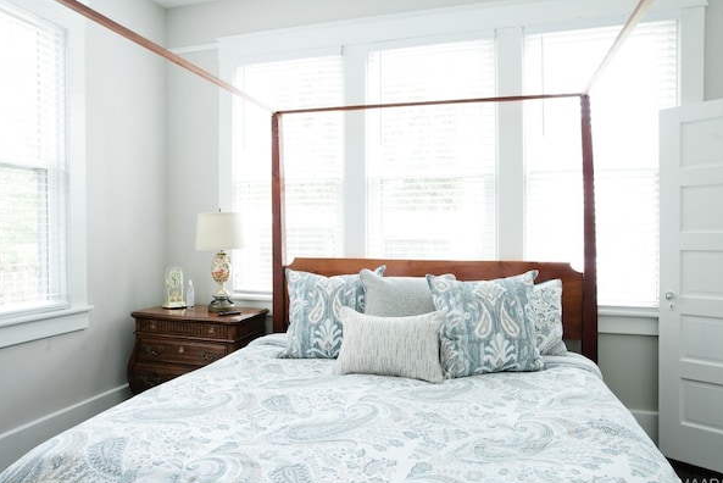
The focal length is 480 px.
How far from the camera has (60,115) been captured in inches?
111

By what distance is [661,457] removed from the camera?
4.65 ft

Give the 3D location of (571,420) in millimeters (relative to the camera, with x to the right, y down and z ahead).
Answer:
(701, 597, 1610)

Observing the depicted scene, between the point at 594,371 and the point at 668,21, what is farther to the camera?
the point at 668,21

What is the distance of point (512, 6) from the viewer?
114 inches

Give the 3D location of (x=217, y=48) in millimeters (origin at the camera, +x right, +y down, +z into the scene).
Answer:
(-1051, -1414, 3542)

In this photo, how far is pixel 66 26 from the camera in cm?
281

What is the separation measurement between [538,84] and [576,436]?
214 centimetres

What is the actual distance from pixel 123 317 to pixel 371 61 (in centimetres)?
241

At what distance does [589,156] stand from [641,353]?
46.7 inches

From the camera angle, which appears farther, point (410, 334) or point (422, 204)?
point (422, 204)

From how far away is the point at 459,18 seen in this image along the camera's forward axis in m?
3.00

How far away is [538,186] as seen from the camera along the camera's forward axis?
2930mm

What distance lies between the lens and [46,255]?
277 centimetres

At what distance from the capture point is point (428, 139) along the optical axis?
309 cm

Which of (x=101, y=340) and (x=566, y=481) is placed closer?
(x=566, y=481)

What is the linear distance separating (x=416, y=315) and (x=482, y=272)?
2.06 feet

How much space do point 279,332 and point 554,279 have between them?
166 centimetres

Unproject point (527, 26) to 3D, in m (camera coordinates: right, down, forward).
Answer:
(1.00, -1.30, 2.89)

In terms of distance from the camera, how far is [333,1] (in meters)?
3.26

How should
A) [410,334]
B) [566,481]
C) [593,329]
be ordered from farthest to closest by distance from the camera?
[593,329] → [410,334] → [566,481]

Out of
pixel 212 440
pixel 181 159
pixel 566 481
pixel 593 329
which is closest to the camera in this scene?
pixel 566 481

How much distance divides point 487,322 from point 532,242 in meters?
0.95
